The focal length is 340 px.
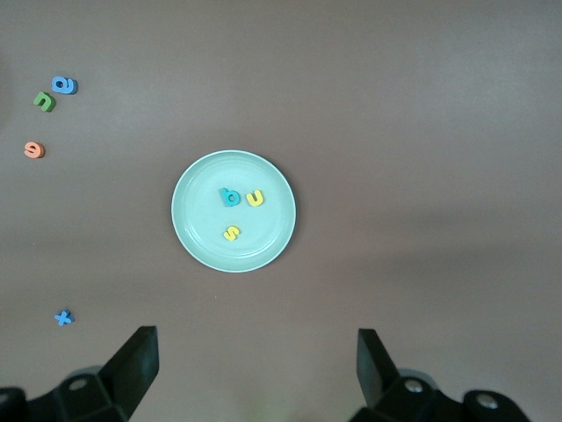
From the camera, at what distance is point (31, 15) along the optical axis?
1.680 ft

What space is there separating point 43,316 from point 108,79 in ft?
1.439

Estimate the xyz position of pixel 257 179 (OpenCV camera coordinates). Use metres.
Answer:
(-0.041, -0.052, 0.548)

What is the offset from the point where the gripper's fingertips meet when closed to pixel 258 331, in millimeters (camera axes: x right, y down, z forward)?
(-33, 155, 445)

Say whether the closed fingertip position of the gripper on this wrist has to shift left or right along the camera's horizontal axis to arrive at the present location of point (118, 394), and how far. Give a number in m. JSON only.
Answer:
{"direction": "left", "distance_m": 0.045}

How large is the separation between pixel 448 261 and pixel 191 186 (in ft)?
1.463

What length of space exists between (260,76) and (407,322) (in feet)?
1.583

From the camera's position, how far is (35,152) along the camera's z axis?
0.545 m

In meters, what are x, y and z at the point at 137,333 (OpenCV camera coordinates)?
(-0.060, 0.050, 0.140)

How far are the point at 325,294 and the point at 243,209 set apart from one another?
20.5cm

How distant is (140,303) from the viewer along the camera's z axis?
0.603 m

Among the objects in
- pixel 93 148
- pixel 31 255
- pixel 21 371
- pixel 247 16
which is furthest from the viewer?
pixel 21 371

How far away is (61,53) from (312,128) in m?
0.406

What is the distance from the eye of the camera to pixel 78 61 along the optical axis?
1.717 ft

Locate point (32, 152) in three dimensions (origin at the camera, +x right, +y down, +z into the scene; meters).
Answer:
(-0.405, -0.097, 0.545)

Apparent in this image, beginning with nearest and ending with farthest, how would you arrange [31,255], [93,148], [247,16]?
[247,16]
[93,148]
[31,255]

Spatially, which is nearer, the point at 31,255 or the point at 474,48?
the point at 474,48

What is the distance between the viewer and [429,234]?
0.566m

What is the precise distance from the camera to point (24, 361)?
63.2 cm

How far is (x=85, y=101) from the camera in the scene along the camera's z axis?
53.5 centimetres

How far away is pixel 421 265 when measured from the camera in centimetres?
57.7

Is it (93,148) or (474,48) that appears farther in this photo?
(93,148)

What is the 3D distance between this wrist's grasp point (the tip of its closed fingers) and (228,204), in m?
0.404

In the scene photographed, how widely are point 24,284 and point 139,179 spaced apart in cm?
29.3

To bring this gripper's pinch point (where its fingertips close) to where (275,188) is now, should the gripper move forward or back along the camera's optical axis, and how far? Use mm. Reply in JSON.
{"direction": "forward", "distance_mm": 381}

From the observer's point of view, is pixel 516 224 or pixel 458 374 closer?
pixel 516 224

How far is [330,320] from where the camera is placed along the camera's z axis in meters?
0.601
